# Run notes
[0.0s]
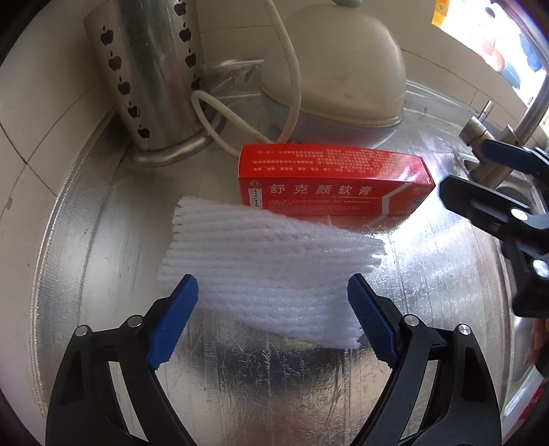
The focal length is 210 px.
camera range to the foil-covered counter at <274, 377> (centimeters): 10
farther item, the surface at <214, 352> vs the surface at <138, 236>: surface at <138, 236>
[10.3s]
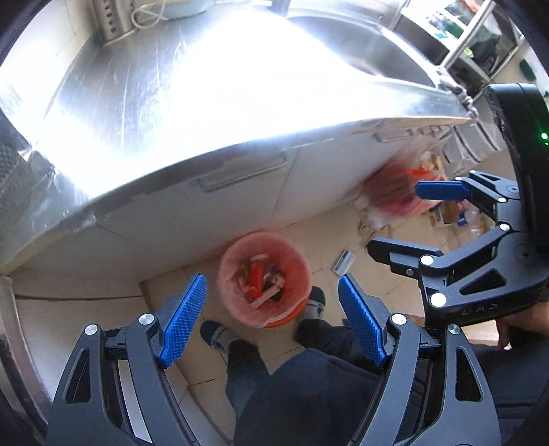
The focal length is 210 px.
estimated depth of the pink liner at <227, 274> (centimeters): 68
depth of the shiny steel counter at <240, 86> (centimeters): 21
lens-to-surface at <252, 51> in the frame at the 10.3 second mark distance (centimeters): 24
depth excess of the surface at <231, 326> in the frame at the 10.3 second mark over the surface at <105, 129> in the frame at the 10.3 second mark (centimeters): 67
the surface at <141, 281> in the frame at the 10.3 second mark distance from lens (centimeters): 75
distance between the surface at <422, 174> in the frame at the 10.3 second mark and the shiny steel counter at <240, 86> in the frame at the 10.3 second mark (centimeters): 54
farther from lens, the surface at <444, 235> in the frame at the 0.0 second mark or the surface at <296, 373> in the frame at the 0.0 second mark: surface at <444, 235> in the frame at the 0.0 second mark
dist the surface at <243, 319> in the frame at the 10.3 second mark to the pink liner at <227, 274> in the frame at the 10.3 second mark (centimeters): 16
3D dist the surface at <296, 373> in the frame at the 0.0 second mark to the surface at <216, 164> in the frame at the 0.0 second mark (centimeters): 17
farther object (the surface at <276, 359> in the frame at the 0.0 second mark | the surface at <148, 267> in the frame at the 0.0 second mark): surface at <148, 267> in the frame at the 0.0 second mark
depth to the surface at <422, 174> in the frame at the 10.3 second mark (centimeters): 48
